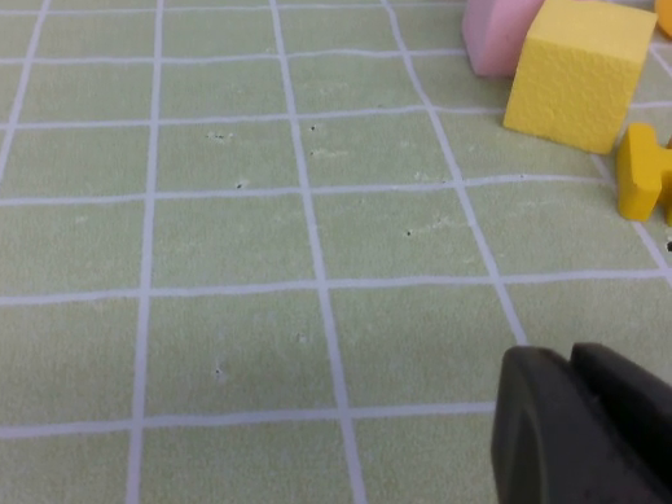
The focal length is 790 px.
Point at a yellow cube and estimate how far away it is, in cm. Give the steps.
Pixel: (587, 45)
Opposite edges: (558, 141), (599, 1)
Apparent size = sqrt((599 - 558)^2 + (141 - 1)^2) = 146 px
Real size: about 4.7 cm
Depth = focal length * real size / apparent size = 790 * 4.7 / 146 = 25.4 cm
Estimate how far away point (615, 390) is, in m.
0.099
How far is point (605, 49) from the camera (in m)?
0.238
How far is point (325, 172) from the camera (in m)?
0.247
